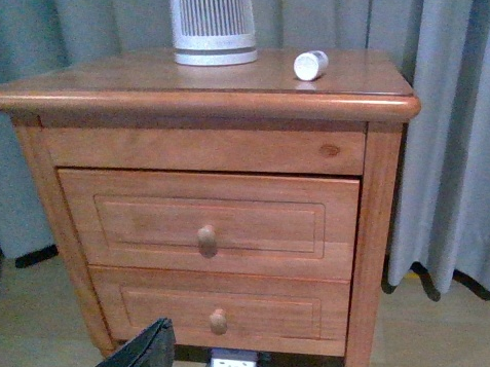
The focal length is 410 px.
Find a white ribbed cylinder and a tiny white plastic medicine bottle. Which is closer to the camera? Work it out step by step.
White ribbed cylinder: at (214, 27), depth ≈ 56.5 cm
Tiny white plastic medicine bottle: at (309, 65), depth ≈ 46.1 cm
Compare the depths: 46.1 < 56.5
Closer: tiny white plastic medicine bottle
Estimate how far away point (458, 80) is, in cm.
72.6
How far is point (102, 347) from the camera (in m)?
0.676
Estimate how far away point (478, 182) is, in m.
0.789
